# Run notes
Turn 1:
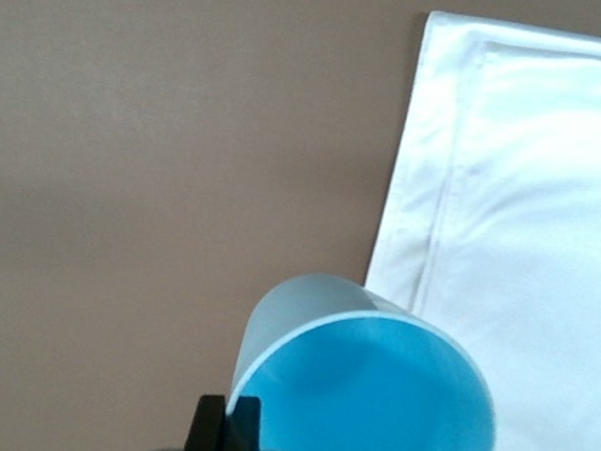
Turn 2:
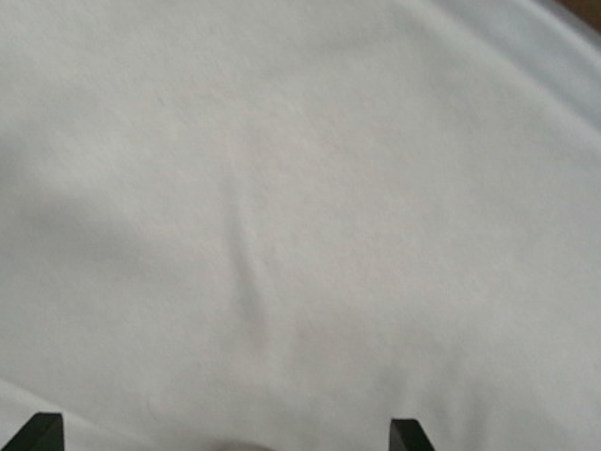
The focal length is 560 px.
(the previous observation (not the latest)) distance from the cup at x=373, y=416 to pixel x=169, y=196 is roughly 10.9 inches
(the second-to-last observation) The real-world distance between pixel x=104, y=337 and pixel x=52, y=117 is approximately 7.3 inches.
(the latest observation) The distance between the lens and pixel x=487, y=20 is 12.8 inches.
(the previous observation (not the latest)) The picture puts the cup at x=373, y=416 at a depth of 8.5 inches.
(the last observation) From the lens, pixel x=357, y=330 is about 13.2 inches away.
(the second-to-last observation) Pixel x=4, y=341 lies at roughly 17.8 inches from the camera.
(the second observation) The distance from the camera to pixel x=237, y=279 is 12.5 inches.
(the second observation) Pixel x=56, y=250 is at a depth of 11.8 inches.
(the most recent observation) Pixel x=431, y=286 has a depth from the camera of 13.3 inches.
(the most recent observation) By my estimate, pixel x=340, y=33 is 12.3 inches from the camera.
